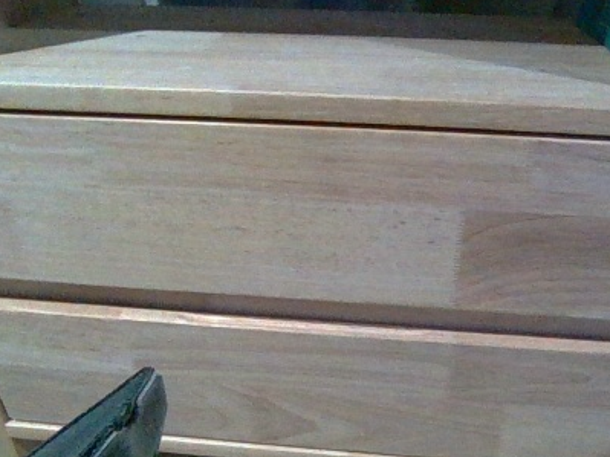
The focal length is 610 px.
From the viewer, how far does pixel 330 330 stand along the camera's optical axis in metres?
0.45

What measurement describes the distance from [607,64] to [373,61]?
16.9 centimetres

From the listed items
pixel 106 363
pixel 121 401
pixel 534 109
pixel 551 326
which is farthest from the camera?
pixel 106 363

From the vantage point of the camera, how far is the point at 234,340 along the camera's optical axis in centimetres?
46.9

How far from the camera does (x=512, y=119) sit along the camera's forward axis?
1.168ft

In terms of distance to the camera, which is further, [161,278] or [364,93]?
[161,278]

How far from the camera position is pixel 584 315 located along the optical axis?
1.340 ft

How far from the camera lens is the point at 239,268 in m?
0.44

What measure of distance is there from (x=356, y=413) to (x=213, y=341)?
12.9cm

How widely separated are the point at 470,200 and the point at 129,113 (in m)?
0.22

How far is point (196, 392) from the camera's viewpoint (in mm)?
503

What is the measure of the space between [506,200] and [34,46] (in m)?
0.37

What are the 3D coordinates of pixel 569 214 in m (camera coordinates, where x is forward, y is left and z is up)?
(0.374, -0.167, 0.009)

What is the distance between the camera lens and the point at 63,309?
491 millimetres

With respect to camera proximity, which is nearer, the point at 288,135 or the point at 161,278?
the point at 288,135

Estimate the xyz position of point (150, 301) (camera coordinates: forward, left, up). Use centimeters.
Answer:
(47.8, 11.9, -5.7)

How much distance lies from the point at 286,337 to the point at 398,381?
0.305 feet

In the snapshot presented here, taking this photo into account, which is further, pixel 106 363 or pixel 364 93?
pixel 106 363

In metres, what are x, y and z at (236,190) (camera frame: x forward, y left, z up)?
(0.405, 0.044, 0.024)

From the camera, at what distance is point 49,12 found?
2.037 ft

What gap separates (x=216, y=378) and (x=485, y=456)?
232mm

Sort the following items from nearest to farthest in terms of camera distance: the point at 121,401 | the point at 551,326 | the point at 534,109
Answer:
the point at 121,401, the point at 534,109, the point at 551,326

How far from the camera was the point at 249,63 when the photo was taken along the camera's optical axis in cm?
44.0
